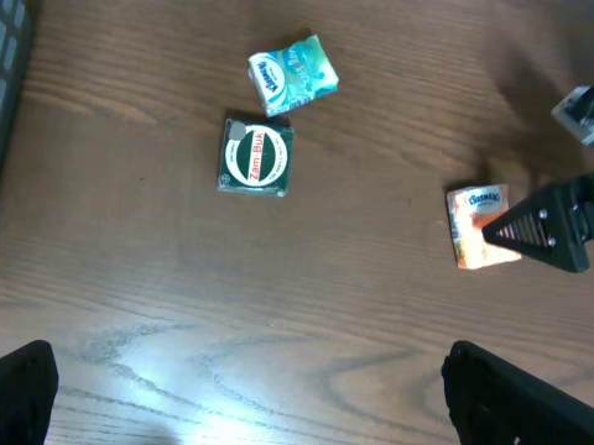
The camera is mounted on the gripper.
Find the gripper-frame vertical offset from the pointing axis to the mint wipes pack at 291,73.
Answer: up by 3.5 centimetres
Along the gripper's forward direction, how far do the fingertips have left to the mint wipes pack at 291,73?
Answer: 30.8 centimetres
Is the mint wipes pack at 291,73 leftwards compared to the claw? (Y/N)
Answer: N
